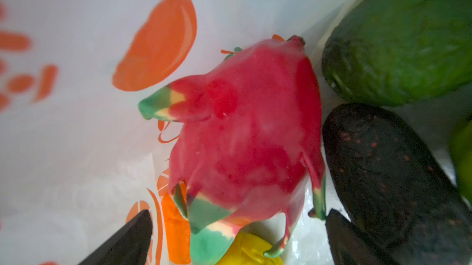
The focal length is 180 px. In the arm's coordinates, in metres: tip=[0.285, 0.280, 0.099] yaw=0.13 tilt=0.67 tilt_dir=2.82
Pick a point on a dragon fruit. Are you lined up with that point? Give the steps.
Dragon fruit: pixel (245, 141)
Going straight down, the gripper lands at: (236, 218)
Error right in the picture: about 0.004 m
Error up in the picture: about 0.042 m
Picture right, in the arm's axes = (cos(yaw), sin(yaw)) = (cos(0.13), sin(0.13)) = (0.992, 0.130)
Picture up, in the arm's axes = (-sin(yaw), cos(yaw)) = (-0.130, 0.992)
Move = error right * picture right + error up * picture up = 0.004 * (0.992, 0.130) + 0.042 * (-0.130, 0.992) = (-0.001, 0.042) m
Target = tip + move = (0.285, 0.280) + (-0.001, 0.042) = (0.284, 0.322) m
Distance to move = sqrt((-0.001)^2 + 0.042^2) = 0.042 m
Lined up (within 0.02 m)? 0.042 >= 0.02, so no
